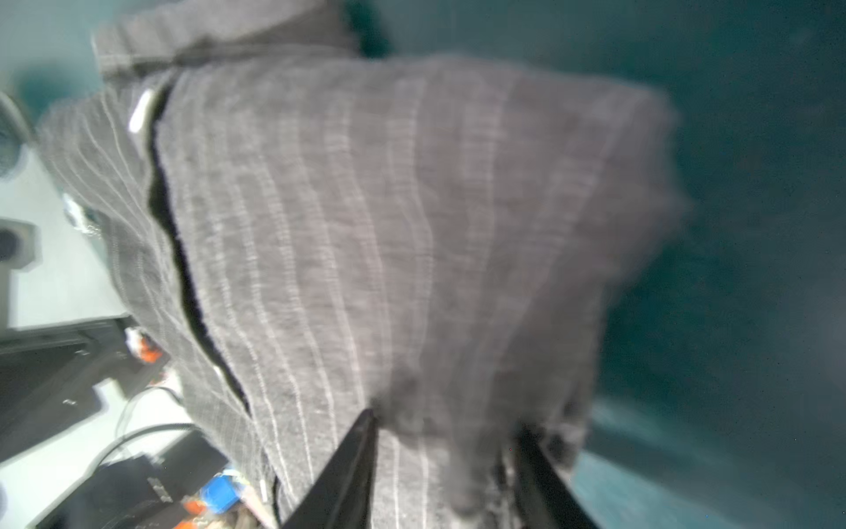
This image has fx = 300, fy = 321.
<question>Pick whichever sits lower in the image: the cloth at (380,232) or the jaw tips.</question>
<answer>the jaw tips</answer>
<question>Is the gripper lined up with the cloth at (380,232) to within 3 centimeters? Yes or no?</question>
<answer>no</answer>
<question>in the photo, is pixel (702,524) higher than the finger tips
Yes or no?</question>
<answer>no</answer>
